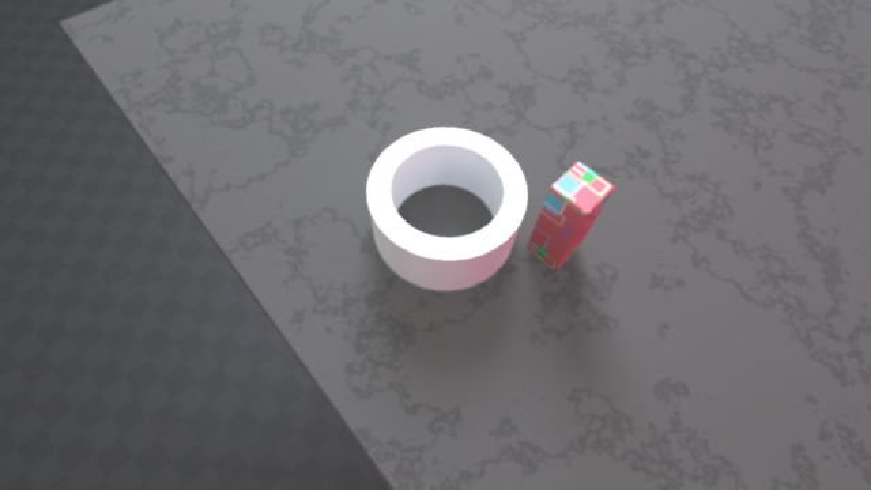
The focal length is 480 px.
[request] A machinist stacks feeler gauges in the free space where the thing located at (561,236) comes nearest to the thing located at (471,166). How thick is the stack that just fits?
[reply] 0.010 m
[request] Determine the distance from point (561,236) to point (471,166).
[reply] 0.085 m
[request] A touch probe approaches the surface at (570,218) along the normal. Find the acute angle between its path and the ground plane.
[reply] 0 degrees
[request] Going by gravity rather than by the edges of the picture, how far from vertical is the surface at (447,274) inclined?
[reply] 0 degrees
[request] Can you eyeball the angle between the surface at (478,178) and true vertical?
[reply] 0 degrees
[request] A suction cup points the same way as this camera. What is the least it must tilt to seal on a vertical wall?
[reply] 61 degrees
